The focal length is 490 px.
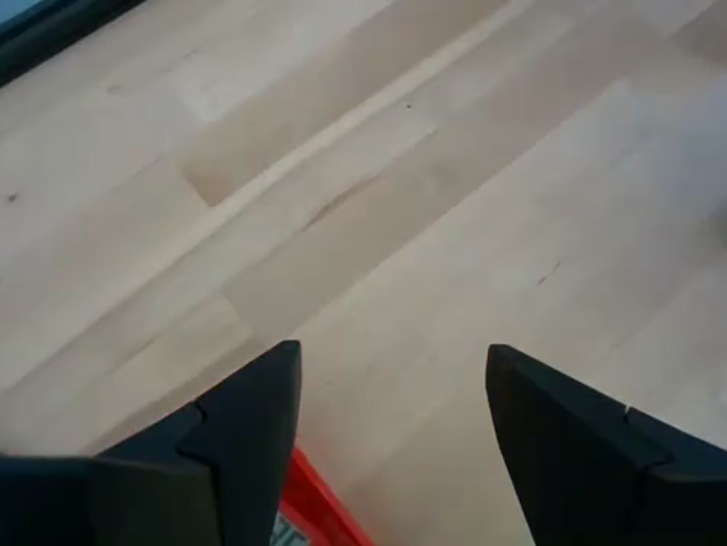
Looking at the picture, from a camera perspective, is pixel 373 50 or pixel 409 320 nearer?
pixel 409 320

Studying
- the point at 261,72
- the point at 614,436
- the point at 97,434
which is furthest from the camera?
the point at 261,72

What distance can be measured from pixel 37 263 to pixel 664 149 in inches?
16.82

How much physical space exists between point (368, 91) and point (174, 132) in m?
0.132

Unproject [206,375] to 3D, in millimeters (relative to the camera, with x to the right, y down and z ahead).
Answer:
(-94, 62, 291)

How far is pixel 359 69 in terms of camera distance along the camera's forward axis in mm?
338

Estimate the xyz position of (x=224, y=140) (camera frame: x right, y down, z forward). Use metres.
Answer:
(-0.091, -0.087, 0.318)

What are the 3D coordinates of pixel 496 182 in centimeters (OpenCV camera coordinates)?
(9.0, -6.1, 33.6)

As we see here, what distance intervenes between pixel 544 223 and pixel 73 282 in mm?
304

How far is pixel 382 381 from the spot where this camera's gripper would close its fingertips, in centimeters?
19.9

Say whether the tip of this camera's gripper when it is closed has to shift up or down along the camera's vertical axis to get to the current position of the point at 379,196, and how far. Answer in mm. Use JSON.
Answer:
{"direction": "up", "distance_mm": 70}

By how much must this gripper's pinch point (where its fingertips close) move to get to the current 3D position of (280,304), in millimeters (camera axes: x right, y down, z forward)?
(-58, -1, 194)

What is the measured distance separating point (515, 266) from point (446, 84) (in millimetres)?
135

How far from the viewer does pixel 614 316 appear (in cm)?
32.9

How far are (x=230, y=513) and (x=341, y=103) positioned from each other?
0.306 meters

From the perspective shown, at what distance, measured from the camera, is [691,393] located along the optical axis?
326mm

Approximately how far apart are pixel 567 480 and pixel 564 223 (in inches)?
11.42

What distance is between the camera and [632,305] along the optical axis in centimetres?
33.2

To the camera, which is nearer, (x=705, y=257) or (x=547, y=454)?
(x=547, y=454)

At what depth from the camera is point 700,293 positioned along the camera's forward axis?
340 mm

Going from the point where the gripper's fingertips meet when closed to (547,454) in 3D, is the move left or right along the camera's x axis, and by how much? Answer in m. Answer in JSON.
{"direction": "right", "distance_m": 0.023}

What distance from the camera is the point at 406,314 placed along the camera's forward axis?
312mm

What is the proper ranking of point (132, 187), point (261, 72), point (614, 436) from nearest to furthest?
point (614, 436) < point (132, 187) < point (261, 72)

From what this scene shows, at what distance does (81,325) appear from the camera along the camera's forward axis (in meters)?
0.287

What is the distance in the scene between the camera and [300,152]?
323 millimetres

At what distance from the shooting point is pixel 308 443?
0.956 ft

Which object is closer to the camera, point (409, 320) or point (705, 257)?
point (409, 320)
